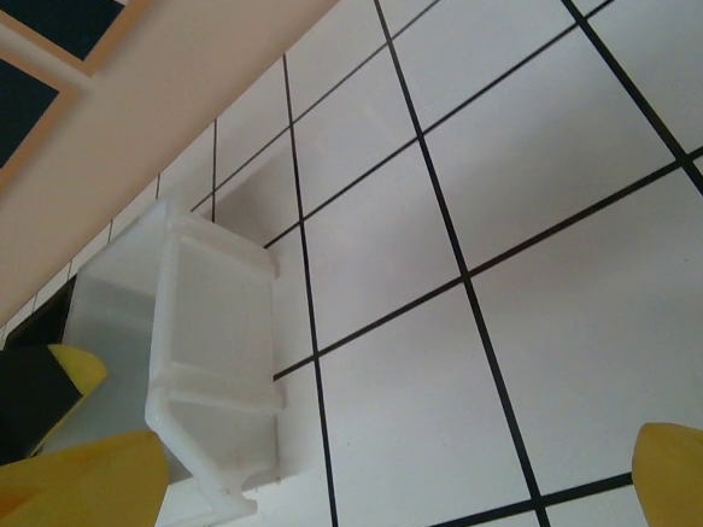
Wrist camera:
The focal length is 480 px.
The along-axis distance from the fingertips to the white bin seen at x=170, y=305 works out to 141 millimeters.
The TCP must translate sideways to align with the white bin, by 112 millimeters to the left.
